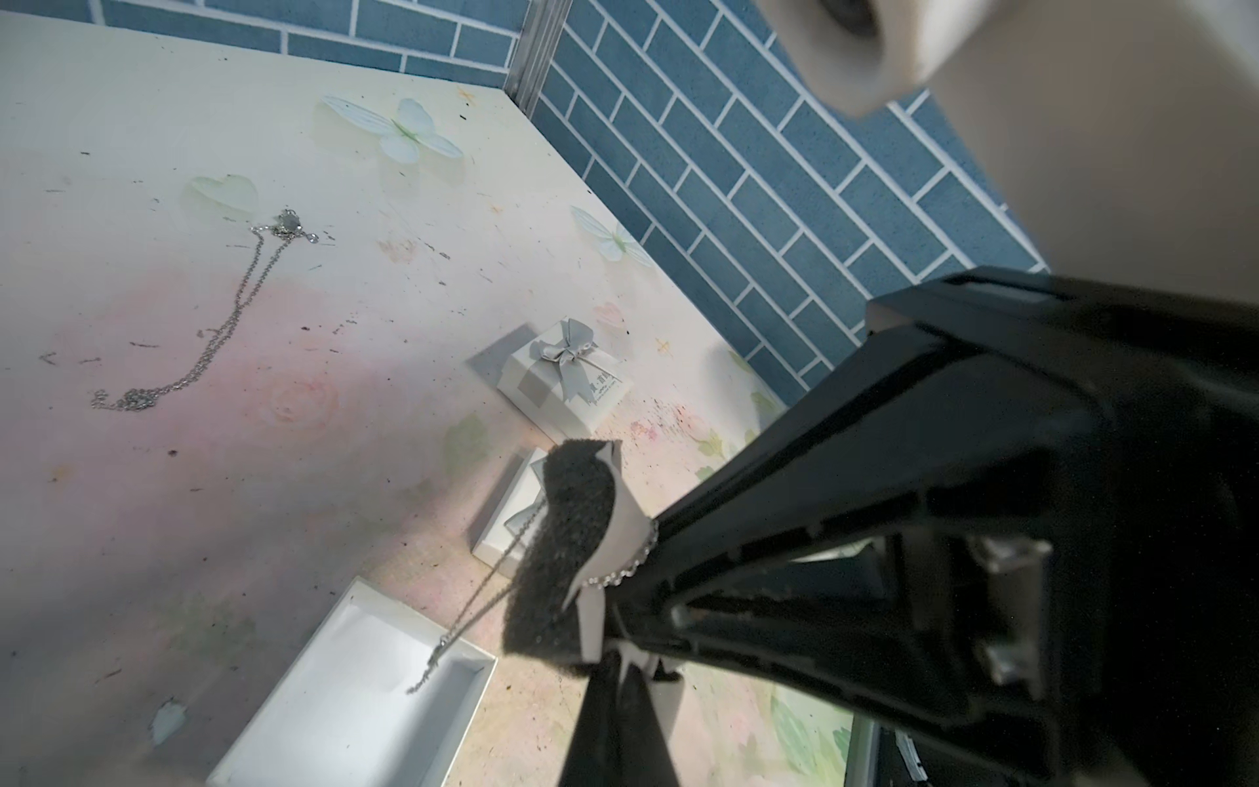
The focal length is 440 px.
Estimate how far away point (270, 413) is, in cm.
22.9
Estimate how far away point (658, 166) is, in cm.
57.2
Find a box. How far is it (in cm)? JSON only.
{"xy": [566, 391], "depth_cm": 29.7}
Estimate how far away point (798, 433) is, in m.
0.08
